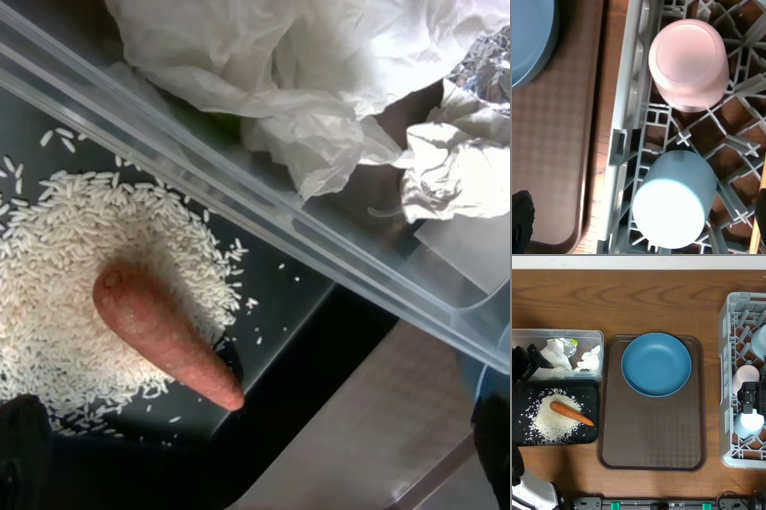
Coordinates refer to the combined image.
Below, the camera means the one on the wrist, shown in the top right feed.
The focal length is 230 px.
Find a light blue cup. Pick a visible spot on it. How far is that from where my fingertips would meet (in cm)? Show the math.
Where the fingertips would meet: at (638, 209), depth: about 9.5 cm
Light blue cup: at (673, 201), depth: about 17.8 cm
Forward = object depth - fingertip depth = 17.8 - 9.5 = 8.3 cm
Right of the fingertips: about 2.7 cm
Down from the fingertips: about 2.4 cm
Straight-line distance = sqrt(forward^2 + right^2 + down^2) = sqrt(8.3^2 + 2.7^2 + 2.4^2) = 9.1 cm
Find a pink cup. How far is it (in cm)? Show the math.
Pixel: (689, 60)
Opposite edges: (652, 74), (726, 57)
Size in pixels = sqrt((726 - 652)^2 + (74 - 57)^2) = 76 px
Real size: about 5.7 cm
Distance = focal length * real size / size in pixels = 230 * 5.7 / 76 = 17.2 cm
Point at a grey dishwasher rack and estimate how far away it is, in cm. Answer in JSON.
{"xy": [626, 106], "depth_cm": 18.9}
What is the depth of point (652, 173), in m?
0.212
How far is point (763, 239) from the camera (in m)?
0.091
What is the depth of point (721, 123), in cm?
26.7
